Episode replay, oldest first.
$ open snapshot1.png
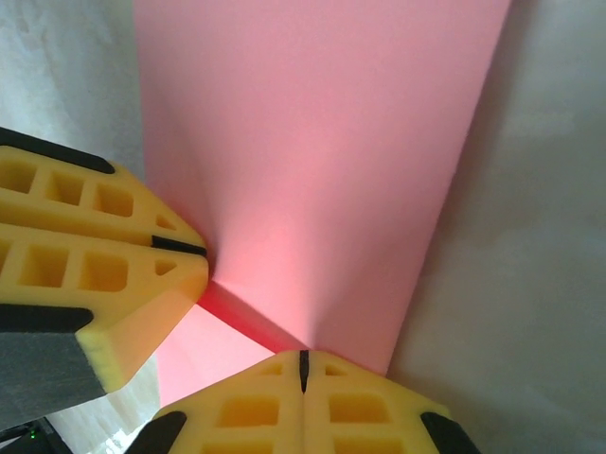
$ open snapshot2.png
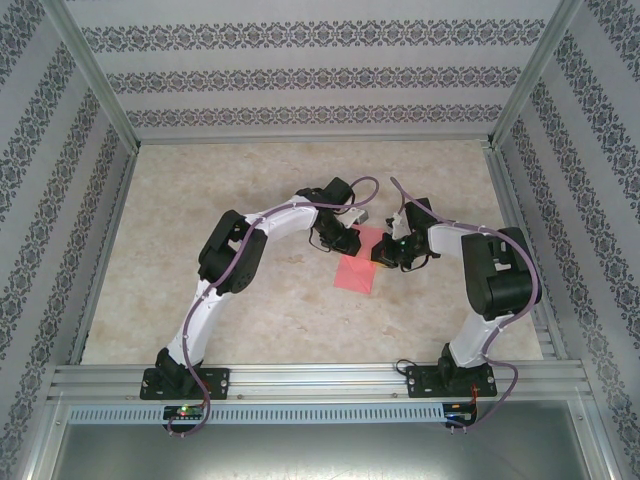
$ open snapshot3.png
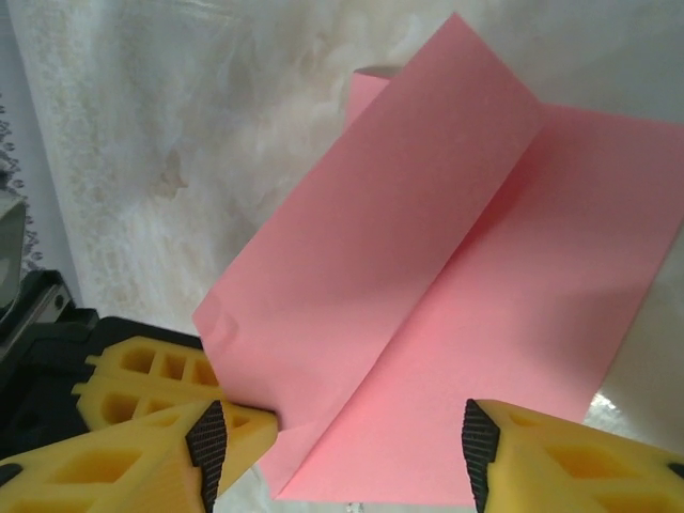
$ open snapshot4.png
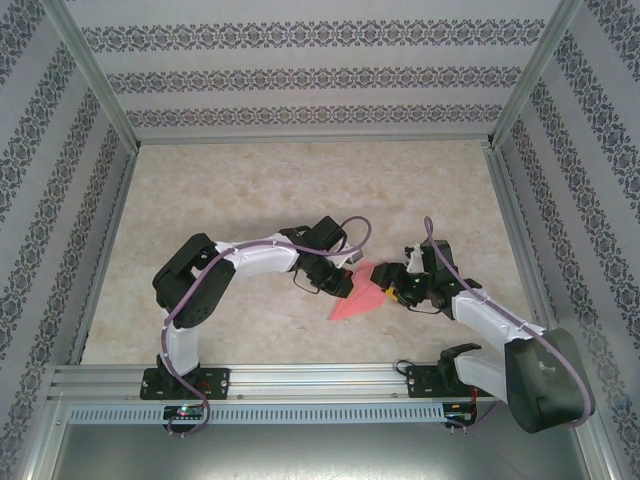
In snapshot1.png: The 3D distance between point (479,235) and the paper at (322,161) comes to 3.4 cm.
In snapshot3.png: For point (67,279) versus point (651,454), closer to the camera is point (651,454).
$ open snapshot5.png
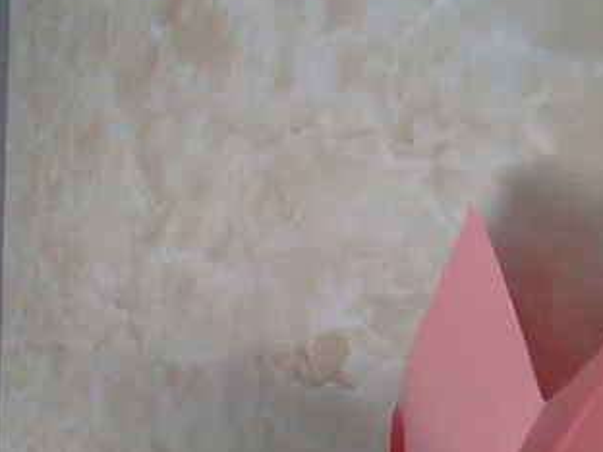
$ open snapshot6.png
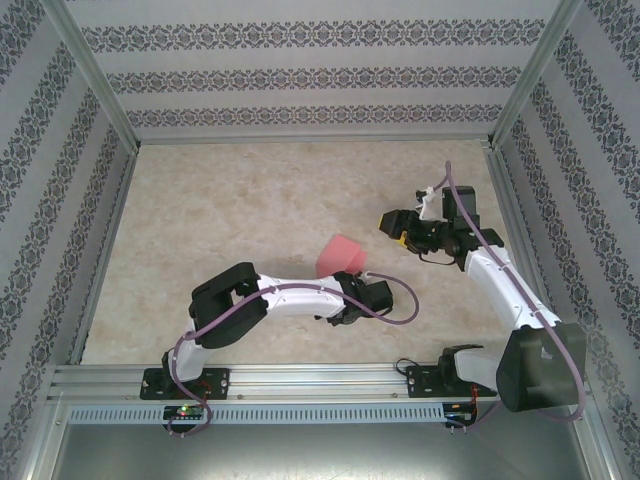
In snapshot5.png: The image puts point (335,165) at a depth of 36.3 cm.
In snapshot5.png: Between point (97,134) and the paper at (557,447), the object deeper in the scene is point (97,134).
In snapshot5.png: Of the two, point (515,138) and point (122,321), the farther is point (122,321).
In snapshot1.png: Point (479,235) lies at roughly 6.1 cm from the camera.
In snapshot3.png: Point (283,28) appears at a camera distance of 15.4 cm.
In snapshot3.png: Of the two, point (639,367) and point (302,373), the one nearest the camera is point (639,367).
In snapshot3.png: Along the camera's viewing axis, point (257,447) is 14.6 cm out.
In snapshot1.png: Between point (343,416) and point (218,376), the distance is 7.0 cm.
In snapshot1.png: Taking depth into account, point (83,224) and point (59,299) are 2.3 cm apart.
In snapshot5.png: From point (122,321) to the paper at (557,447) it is 35.8 cm.
